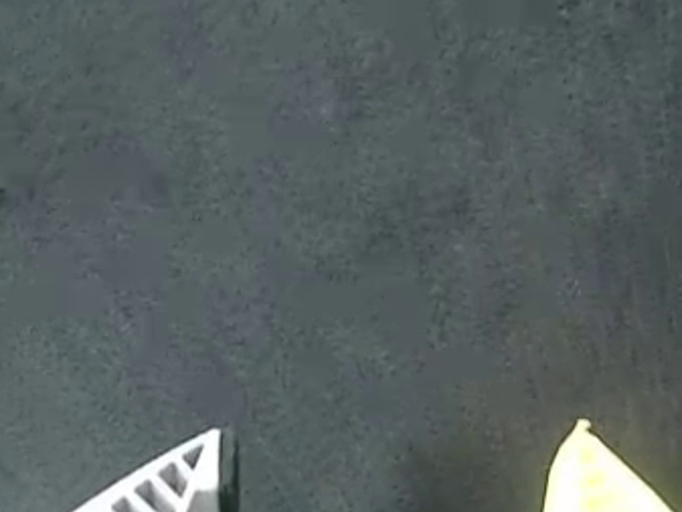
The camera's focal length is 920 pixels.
Prompt: Checking: how far is point (282,353) from my camera right now?
Response: Roughly 16.3 cm from the viewpoint.

Prompt: Checking: how far is point (215,7) from my camera right now?
Response: Roughly 18.6 cm from the viewpoint.

Prompt: Checking: how far is point (632,387) from my camera right now?
Response: Roughly 15.2 cm from the viewpoint.

Prompt: Checking: how far is point (595,312) from my camera right now?
Response: Roughly 15.6 cm from the viewpoint.

Prompt: Checking: how far is point (598,288) from my camera right now?
Response: Roughly 15.8 cm from the viewpoint.

